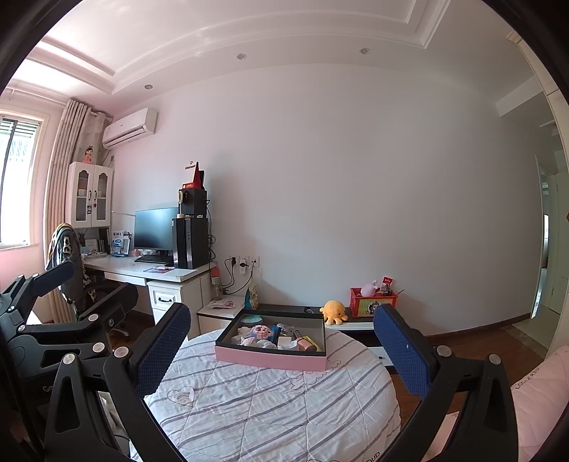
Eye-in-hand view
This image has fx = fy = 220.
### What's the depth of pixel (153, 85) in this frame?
roughly 1.62 metres

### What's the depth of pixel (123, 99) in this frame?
roughly 1.68 metres

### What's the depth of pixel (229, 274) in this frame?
roughly 1.78 metres

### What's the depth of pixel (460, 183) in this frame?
roughly 1.43 metres

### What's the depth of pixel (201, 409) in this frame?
roughly 0.31 metres

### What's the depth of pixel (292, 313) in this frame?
roughly 0.71 metres

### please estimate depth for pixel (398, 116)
roughly 1.48 metres

